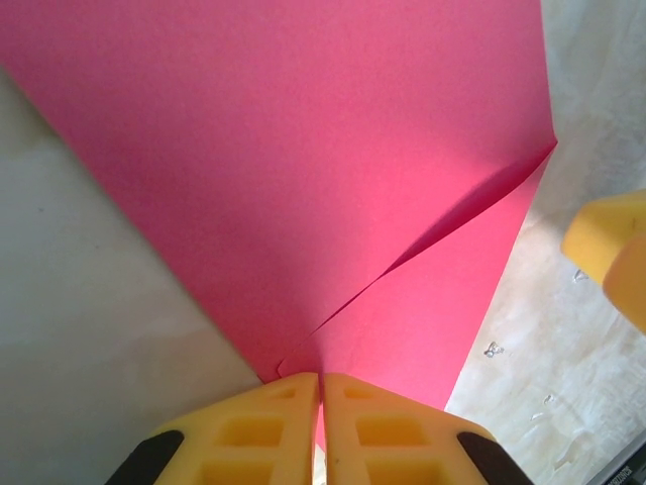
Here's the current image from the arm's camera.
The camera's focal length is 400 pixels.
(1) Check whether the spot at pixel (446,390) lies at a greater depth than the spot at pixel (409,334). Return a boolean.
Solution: true
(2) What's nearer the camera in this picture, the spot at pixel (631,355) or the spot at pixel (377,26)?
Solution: the spot at pixel (377,26)
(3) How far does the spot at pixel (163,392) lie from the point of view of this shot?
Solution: 73 mm
